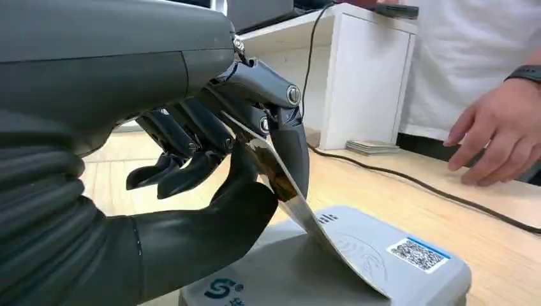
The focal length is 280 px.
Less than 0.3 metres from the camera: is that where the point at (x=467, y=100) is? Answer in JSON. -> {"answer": false}
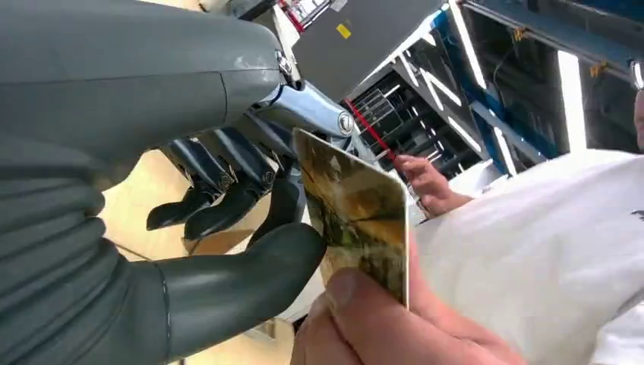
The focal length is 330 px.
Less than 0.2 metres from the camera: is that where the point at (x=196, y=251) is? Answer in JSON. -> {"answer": false}
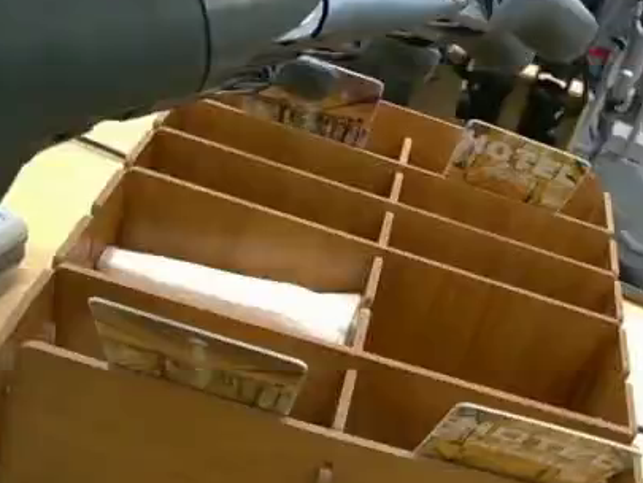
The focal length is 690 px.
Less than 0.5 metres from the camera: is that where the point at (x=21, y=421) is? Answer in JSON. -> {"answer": true}
